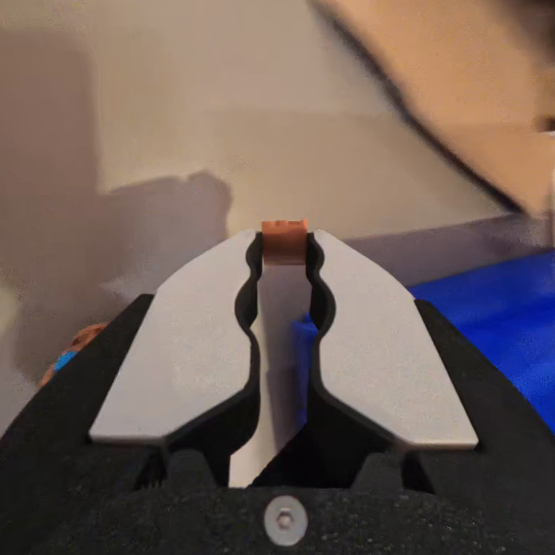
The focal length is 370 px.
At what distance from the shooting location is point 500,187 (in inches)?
11.02

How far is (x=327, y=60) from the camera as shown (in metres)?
0.235

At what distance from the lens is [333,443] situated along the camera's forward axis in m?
0.076

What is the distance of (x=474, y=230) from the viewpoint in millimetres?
307

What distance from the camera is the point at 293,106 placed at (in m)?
0.233

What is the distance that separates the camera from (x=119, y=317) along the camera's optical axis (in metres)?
0.089

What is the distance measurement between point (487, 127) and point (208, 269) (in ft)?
0.920

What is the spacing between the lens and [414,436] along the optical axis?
2.58 inches

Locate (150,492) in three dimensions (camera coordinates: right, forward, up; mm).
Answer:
(-17, 54, -30)

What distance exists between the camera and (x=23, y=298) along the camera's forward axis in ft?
0.666

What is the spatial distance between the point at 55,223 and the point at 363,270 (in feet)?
0.568

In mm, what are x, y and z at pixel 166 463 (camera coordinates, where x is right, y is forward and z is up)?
(-18, 65, -31)

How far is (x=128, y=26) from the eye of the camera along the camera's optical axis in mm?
193

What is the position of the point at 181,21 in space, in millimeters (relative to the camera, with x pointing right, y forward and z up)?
(-53, 201, 142)
